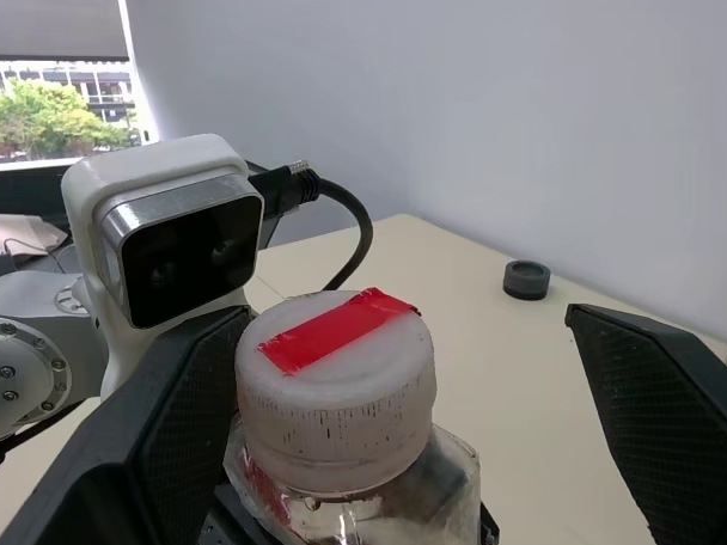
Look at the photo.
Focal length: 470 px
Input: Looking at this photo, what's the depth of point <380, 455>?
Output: 8.3 cm or so.
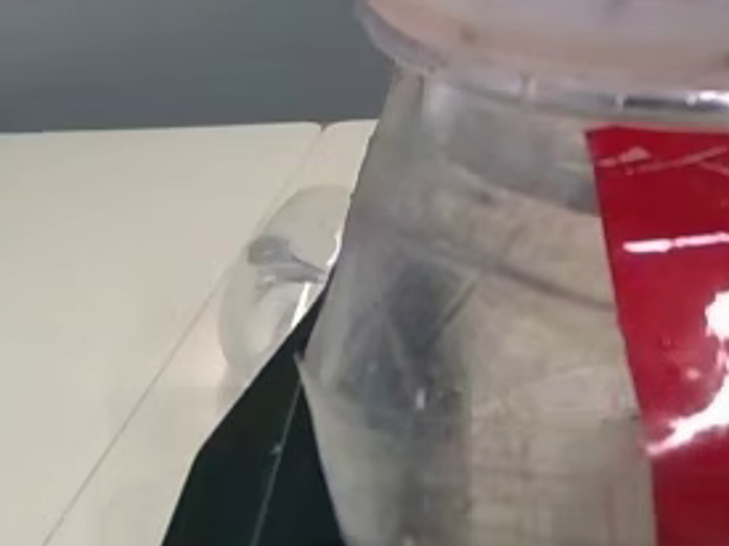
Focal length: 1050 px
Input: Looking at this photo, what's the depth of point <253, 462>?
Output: 7.1 cm or so.
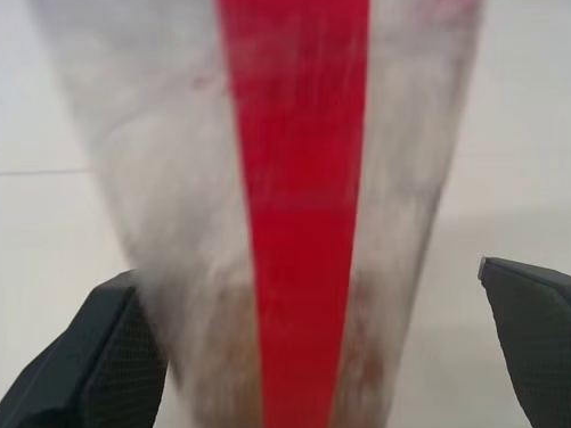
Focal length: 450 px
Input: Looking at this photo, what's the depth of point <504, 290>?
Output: 8.9 cm or so.
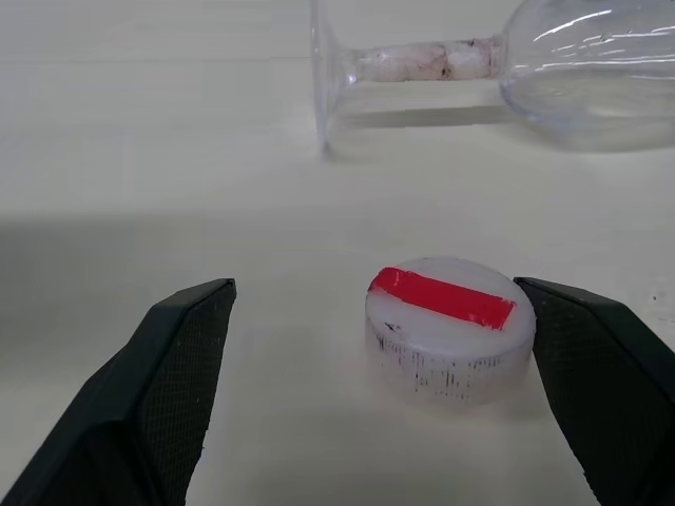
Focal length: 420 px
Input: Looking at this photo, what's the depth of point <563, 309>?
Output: 8.2 cm or so.
